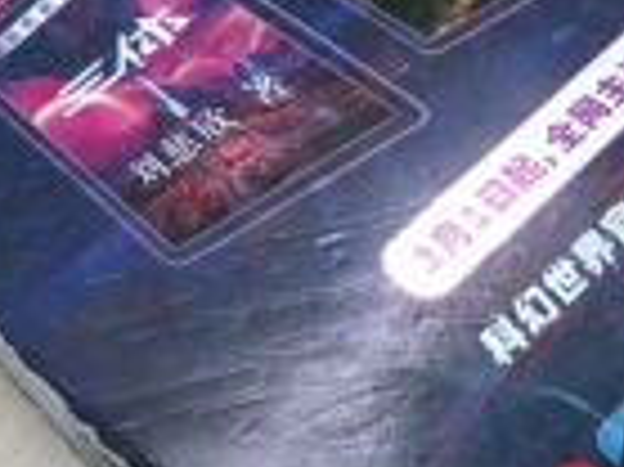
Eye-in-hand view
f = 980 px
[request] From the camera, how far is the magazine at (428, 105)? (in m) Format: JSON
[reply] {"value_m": 0.136}
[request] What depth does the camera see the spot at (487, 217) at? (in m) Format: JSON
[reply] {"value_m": 0.126}
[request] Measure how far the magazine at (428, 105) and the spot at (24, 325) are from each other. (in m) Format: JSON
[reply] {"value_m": 0.061}
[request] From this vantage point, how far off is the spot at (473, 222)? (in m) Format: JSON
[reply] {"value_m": 0.125}
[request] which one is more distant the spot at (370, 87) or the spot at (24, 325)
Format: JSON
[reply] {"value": "spot at (370, 87)"}
